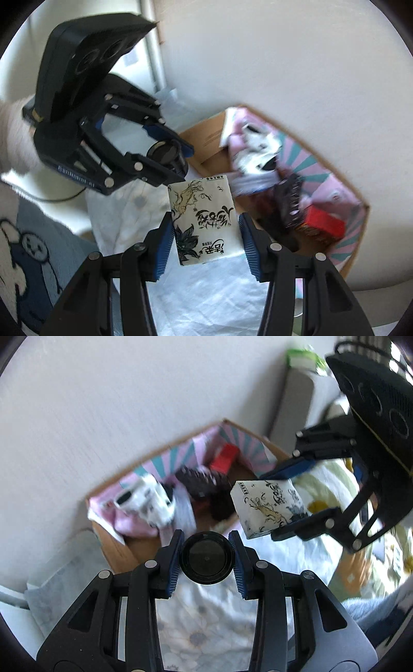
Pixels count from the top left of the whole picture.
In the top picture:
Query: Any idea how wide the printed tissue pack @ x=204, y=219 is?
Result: about 4.4 cm
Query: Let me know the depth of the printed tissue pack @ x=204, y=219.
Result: about 10.5 cm
